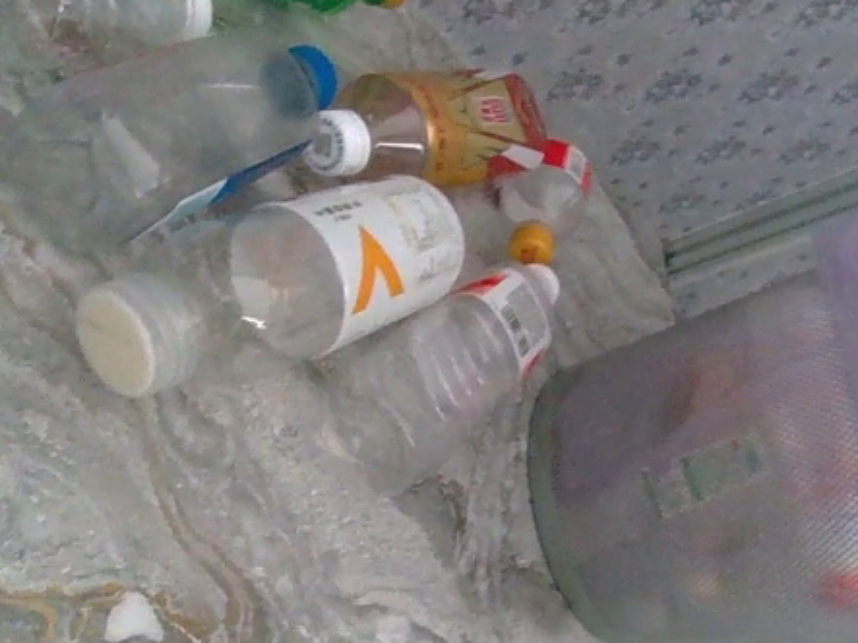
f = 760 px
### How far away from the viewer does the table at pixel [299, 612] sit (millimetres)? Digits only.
328

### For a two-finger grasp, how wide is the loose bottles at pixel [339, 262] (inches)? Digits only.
2.2

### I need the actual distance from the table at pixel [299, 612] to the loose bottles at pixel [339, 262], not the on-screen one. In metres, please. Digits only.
0.150

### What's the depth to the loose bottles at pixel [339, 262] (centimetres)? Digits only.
30.2

